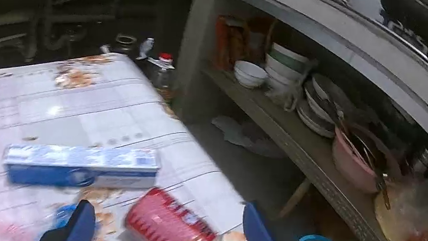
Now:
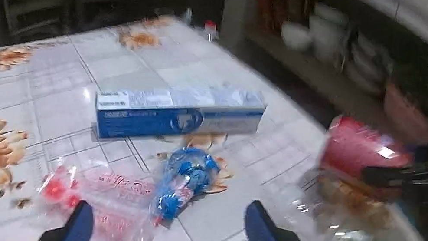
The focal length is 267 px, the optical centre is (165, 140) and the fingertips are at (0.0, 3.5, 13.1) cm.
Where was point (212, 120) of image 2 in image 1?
[107, 177]
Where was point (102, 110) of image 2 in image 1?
[7, 163]
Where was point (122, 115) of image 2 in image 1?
[24, 168]
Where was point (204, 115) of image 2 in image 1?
[96, 173]
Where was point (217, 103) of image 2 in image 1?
[108, 164]
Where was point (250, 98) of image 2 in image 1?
[144, 159]
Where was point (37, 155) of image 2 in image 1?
out of view
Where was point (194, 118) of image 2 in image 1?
[87, 175]
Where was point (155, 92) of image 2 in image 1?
[55, 149]
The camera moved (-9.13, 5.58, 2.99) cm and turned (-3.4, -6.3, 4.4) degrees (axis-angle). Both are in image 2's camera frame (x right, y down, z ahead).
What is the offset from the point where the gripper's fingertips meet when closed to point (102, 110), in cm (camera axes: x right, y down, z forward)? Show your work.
Same point in image 1: (7, 163)
Lens distortion: too large to triangulate
Estimated depth ≈ 28.0 cm
Right of the camera ≈ -6.8 cm
Down from the camera ≈ -3.2 cm
From the fingertips = (right, down, depth) - fingertips = (-6.8, -3.2, 28.0) - (0.0, 3.5, 13.1) = (-6.8, -6.7, 14.9) cm
Would the fingertips close on that exact spot? no
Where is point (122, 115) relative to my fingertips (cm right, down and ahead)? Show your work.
Same point in image 1: (24, 168)
Lens distortion: too large to triangulate
Estimated depth ≈ 28.8 cm
Right of the camera = (x - centre x) × depth / focal length = (122 - 165) × 28.8 / 267 = -4.6 cm
Down from the camera = (y - centre y) × depth / focal length = (115 - 140) × 28.8 / 267 = -2.7 cm
From the fingertips = (right, down, depth) - fingertips = (-4.6, -2.7, 28.8) - (0.0, 3.5, 13.1) = (-4.6, -6.2, 15.7) cm
Would the fingertips close on that exact spot? no
